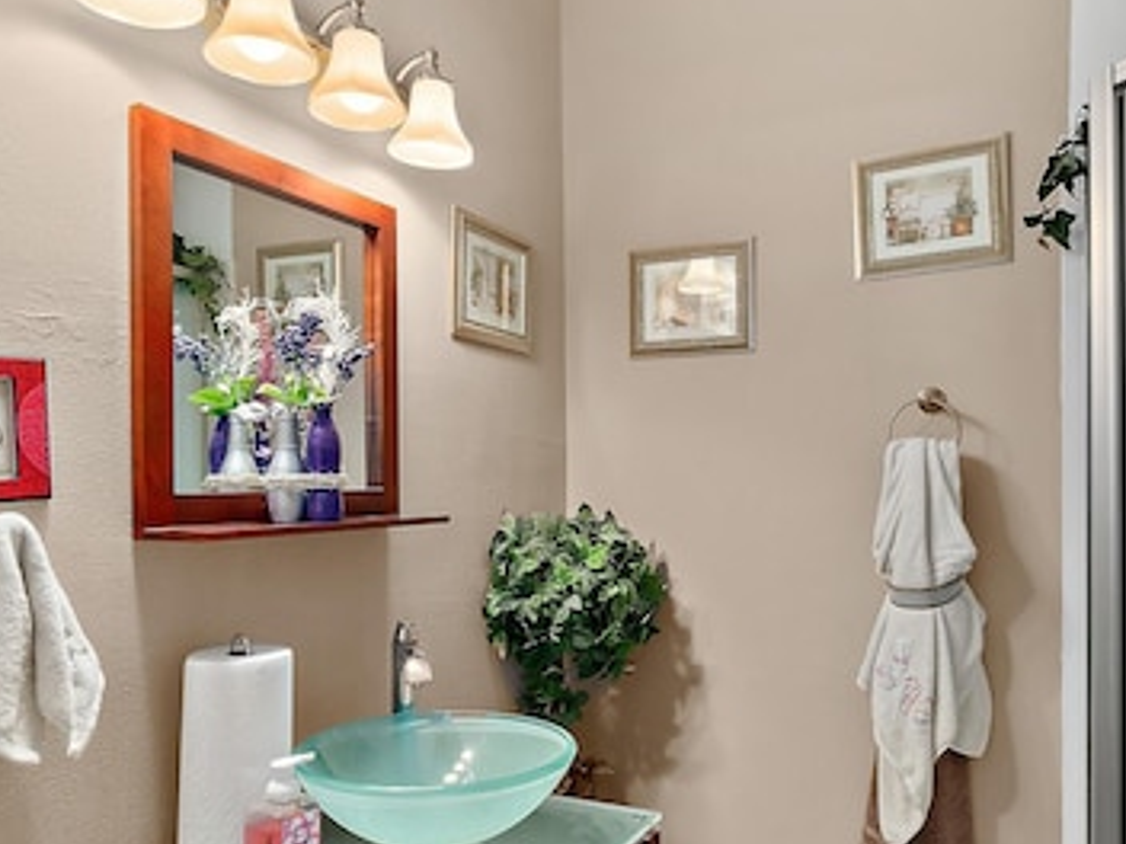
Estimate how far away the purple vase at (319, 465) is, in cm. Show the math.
Edges: (322, 403), (322, 522)
Real span: about 19.0 cm
Span in the image = 522 - 403 = 119 px
Focal length: about 840 px
Distance from the camera = focal length * real span / span in the image = 840 * 19.0 / 119 = 134.1 cm
